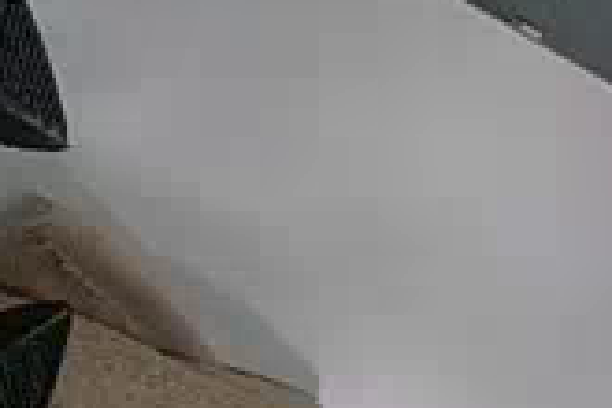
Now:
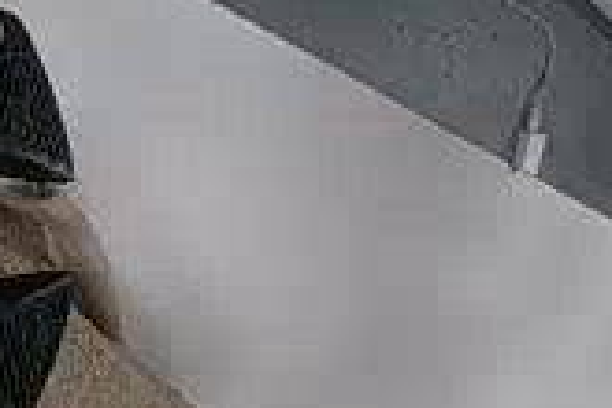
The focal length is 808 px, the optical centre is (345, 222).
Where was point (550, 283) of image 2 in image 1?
out of view
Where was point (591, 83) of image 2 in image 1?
out of view
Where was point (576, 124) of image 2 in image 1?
out of view
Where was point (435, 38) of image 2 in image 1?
out of view
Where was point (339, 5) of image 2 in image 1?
out of view
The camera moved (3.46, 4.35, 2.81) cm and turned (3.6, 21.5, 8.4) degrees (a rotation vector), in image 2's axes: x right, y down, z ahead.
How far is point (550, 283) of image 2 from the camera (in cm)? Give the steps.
Same point in image 1: out of view, so can't triangulate
Estimated depth ≈ 41.0 cm
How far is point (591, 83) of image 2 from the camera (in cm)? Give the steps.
Same point in image 1: out of view, so can't triangulate
Estimated depth ≈ 171.4 cm
